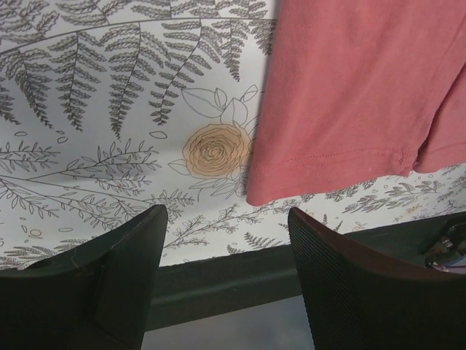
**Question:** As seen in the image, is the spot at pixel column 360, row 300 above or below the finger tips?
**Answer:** Below.

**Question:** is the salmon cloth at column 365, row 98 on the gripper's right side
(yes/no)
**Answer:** Yes.

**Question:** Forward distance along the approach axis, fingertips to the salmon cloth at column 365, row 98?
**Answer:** 6.3 centimeters.

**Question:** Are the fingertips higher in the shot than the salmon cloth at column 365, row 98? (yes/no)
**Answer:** No.

